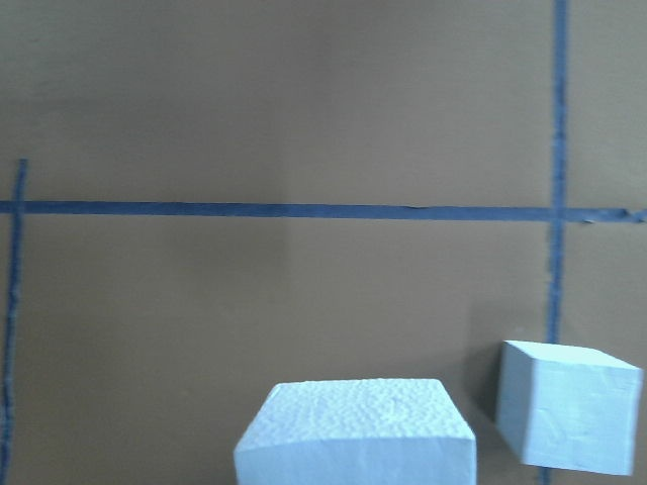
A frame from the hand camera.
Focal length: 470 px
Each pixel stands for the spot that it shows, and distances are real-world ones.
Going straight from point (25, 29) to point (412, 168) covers 12.4 inches.
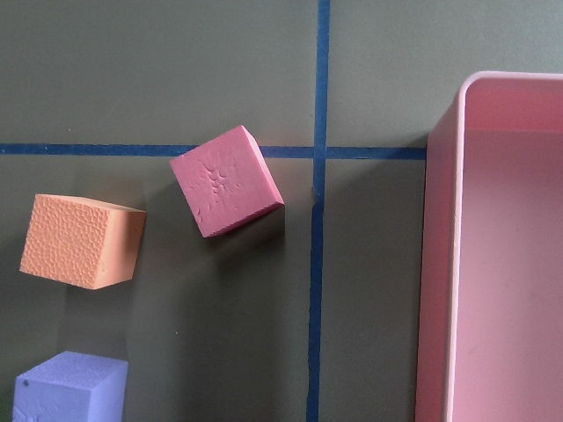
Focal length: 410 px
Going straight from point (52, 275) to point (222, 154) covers 6.1 inches.
